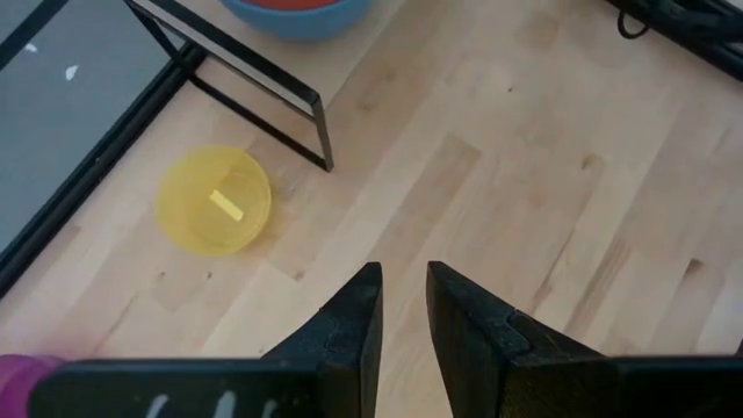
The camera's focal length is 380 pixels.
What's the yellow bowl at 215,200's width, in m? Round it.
0.12
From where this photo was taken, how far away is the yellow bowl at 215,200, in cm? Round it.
43
